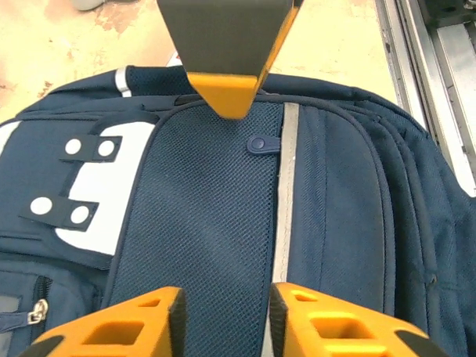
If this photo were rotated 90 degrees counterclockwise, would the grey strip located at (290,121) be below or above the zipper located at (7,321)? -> above
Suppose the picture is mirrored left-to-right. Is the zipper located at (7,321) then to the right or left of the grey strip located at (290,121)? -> right
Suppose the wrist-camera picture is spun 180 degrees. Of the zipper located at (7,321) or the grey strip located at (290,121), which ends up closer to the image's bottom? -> the grey strip
